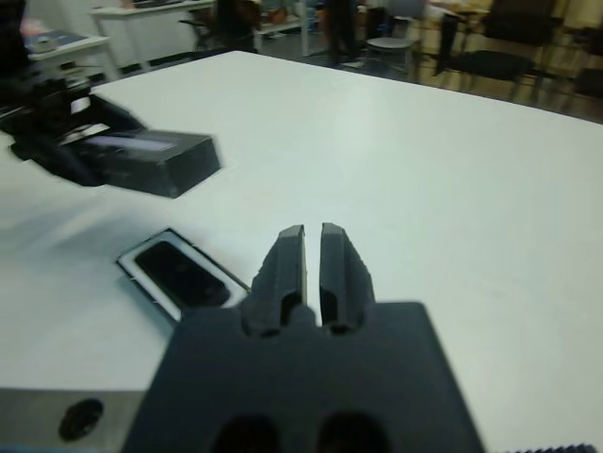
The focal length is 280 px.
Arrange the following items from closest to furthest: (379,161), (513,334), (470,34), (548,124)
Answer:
1. (513,334)
2. (379,161)
3. (548,124)
4. (470,34)

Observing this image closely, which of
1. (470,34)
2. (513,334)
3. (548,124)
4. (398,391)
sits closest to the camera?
(398,391)

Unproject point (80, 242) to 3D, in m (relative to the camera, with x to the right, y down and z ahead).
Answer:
(-0.221, 0.000, 0.266)

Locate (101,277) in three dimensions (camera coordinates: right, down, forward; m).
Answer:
(-0.175, 0.030, 0.232)

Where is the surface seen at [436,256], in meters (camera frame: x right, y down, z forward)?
(0.105, 0.012, 0.234)

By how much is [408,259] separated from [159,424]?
21.7 centimetres

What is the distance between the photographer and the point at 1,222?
0.29 m

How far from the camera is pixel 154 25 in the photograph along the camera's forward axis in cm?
310.5

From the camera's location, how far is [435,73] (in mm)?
2103

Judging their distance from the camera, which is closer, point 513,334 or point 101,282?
point 513,334

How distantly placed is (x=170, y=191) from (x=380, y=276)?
16.6cm

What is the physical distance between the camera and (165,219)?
11.20 inches

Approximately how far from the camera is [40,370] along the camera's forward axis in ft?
0.58

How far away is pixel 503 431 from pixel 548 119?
46.6 centimetres

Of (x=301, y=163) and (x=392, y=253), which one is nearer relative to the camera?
(x=392, y=253)

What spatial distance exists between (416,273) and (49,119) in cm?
32.2

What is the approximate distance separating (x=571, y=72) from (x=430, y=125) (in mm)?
2308

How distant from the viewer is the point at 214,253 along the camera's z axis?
0.25m

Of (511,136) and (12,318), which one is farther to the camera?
(511,136)

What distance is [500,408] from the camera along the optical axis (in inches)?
6.04

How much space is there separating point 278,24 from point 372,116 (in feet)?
15.43

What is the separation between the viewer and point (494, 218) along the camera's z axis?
10.38 inches

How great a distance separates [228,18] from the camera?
191.8 centimetres
